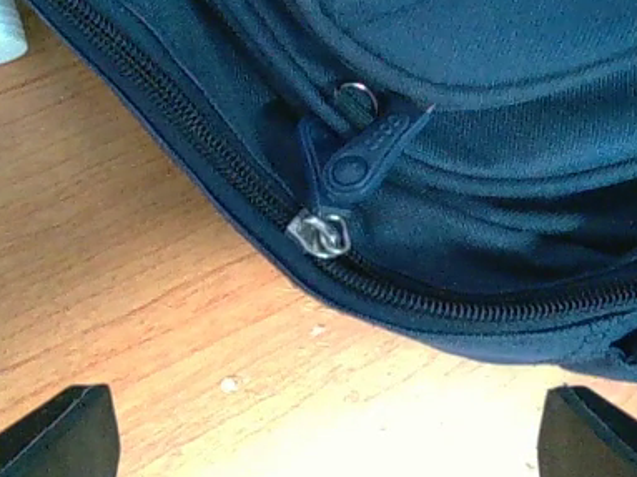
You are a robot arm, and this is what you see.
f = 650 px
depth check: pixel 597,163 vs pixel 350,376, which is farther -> pixel 350,376
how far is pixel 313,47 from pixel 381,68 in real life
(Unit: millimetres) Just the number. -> 18
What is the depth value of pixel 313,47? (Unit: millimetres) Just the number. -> 152
